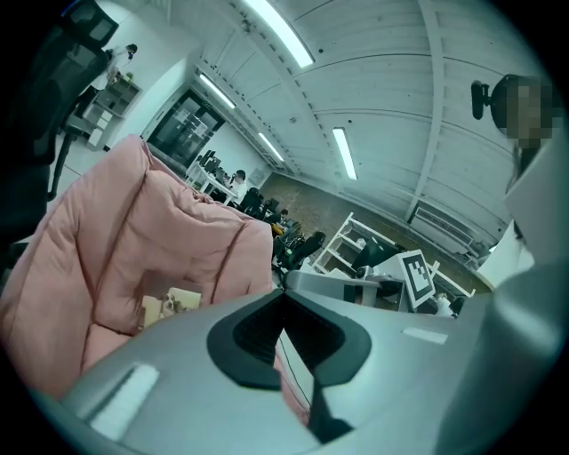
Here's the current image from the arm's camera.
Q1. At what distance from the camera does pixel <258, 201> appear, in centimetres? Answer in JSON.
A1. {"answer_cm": 305.3}

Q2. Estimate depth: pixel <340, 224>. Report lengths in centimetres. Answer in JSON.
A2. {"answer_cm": 353.5}

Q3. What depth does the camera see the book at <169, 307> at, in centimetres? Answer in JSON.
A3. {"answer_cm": 26.6}

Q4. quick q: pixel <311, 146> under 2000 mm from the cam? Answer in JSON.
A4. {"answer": false}

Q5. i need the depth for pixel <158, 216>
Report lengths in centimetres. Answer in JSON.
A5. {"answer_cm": 30.0}

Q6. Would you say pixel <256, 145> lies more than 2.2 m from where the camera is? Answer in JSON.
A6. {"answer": true}

